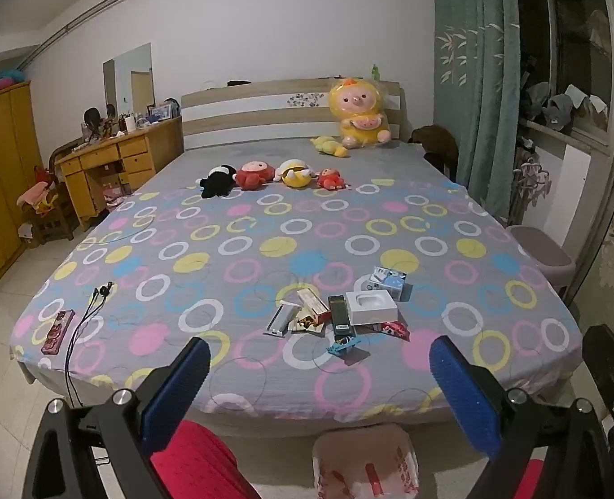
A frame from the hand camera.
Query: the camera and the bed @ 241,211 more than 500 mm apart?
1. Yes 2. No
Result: 1
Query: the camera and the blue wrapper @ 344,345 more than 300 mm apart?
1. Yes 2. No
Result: 1
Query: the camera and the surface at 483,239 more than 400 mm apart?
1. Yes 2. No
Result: 1
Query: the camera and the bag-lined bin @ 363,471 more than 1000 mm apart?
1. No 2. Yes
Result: 1
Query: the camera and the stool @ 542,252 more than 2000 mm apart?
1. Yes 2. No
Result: 2
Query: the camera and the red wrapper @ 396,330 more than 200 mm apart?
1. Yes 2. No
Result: 1
